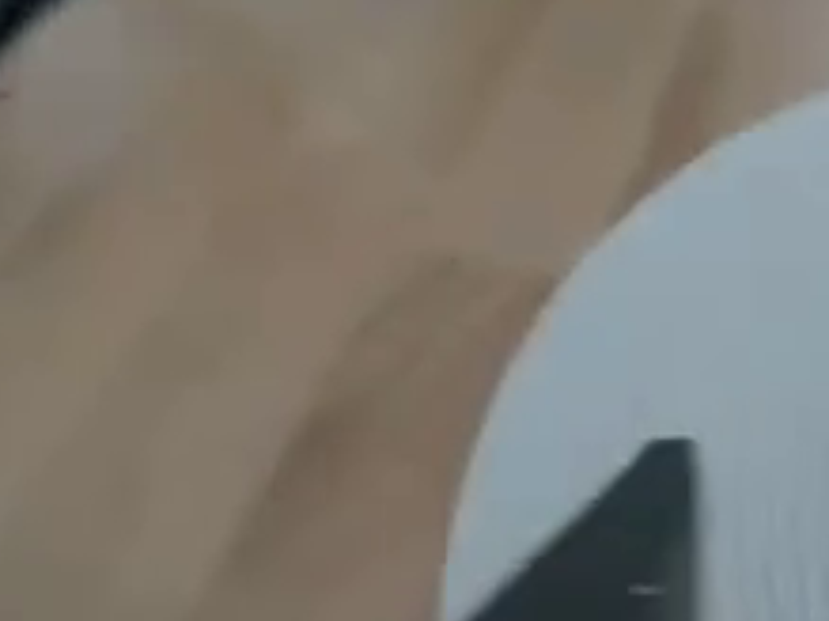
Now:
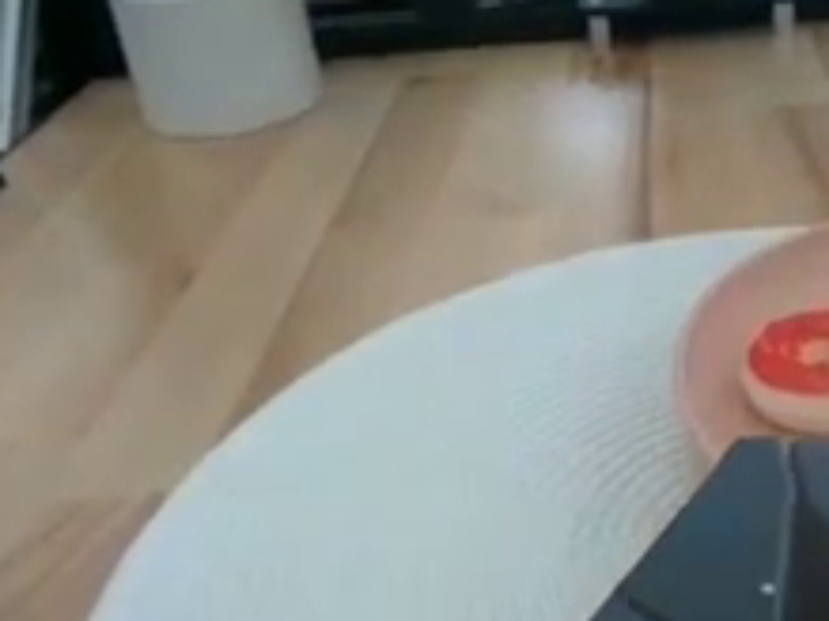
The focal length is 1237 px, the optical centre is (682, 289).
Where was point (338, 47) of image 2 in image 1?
out of view
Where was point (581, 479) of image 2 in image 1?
out of view
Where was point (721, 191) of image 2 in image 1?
out of view
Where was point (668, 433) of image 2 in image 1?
out of view
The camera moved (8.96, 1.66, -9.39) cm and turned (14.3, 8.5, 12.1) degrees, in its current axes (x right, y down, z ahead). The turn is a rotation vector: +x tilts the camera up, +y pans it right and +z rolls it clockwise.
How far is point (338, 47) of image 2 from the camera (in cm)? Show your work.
Match in image 1: out of view, so can't triangulate
Depth by eye ≈ 70.9 cm
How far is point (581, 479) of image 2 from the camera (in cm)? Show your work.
Match in image 1: out of view, so can't triangulate
Depth by eye ≈ 35.4 cm
